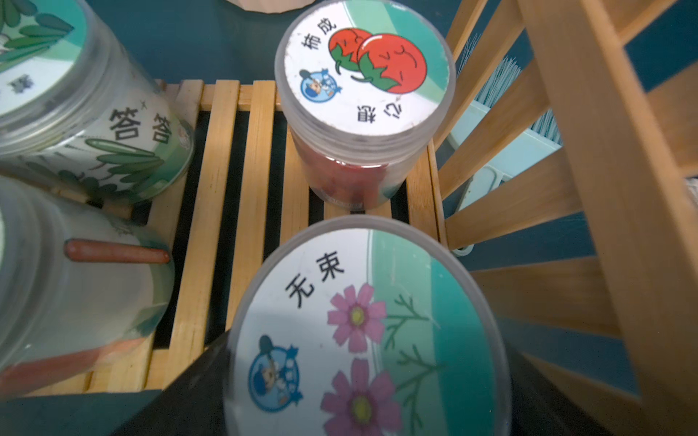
Question: how far from the tomato jar at x=364, y=71 are the gripper tips right now
Answer: 109 mm

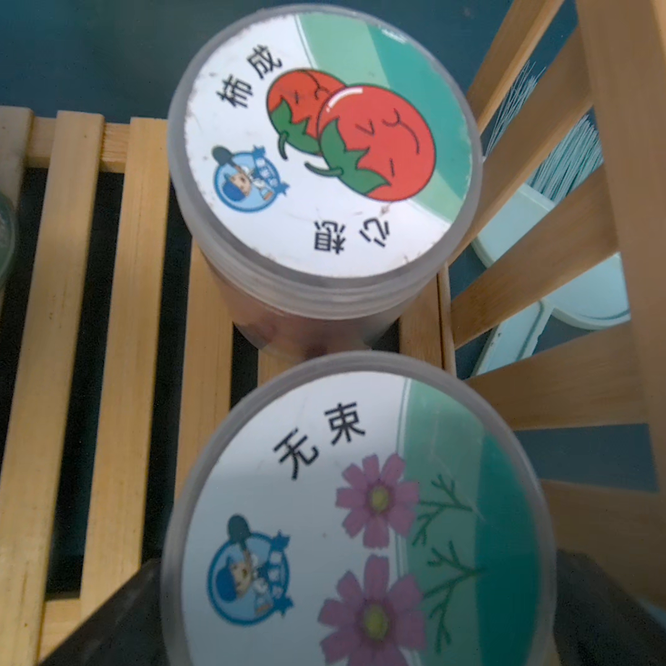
Question: how far from the tomato-lid jar at x=323, y=174 are the gripper tips right now
Answer: 94 mm

